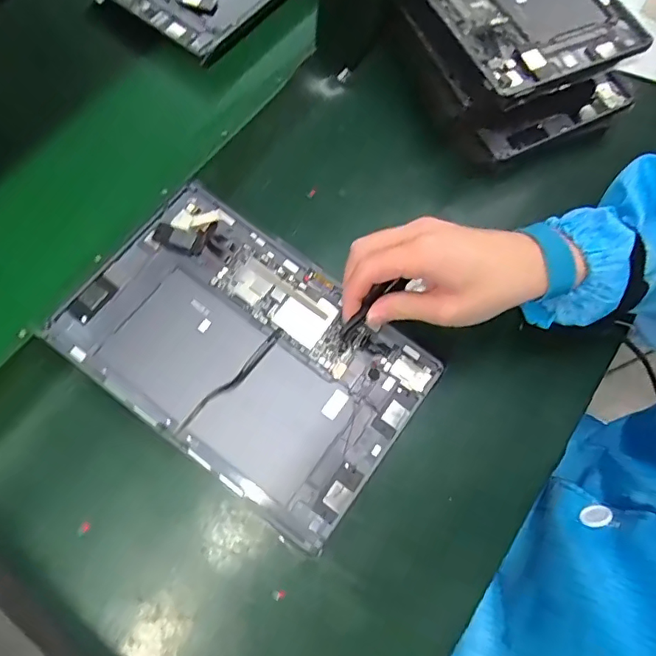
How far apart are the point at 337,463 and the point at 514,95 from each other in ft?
1.045

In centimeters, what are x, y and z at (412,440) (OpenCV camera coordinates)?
(7.1, 9.5, 43.1)

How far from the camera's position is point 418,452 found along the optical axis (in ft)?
1.400

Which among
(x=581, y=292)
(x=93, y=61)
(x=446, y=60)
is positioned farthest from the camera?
(x=93, y=61)

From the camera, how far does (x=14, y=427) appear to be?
0.375 meters

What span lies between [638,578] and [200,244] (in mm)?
356

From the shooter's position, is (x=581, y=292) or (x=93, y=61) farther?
(x=93, y=61)

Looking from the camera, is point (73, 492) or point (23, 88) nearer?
point (73, 492)

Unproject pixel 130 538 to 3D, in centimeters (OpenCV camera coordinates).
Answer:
(-14.1, 15.0, 36.4)

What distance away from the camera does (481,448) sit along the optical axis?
448 mm

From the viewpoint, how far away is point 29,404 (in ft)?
1.253

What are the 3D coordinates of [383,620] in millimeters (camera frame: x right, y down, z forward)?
(39, 205, 358)

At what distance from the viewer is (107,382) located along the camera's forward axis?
365 millimetres

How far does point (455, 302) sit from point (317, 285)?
0.117 metres

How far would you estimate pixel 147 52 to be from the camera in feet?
1.692

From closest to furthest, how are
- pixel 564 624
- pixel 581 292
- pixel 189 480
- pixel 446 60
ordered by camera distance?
1. pixel 564 624
2. pixel 581 292
3. pixel 189 480
4. pixel 446 60

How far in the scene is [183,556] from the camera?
0.361 m

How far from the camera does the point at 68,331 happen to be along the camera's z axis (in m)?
0.376

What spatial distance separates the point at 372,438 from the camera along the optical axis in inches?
14.75

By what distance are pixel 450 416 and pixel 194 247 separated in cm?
26.3

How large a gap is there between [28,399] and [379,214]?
13.76 inches

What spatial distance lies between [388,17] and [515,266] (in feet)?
0.928

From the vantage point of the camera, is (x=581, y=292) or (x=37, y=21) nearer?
(x=581, y=292)
